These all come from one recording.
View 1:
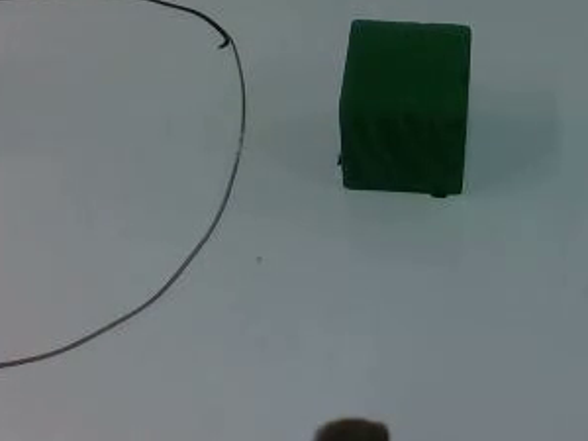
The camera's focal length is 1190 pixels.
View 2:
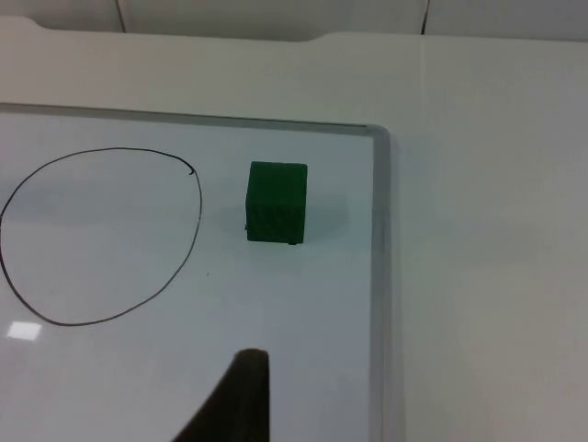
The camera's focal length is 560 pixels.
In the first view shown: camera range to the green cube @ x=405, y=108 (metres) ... 0.447
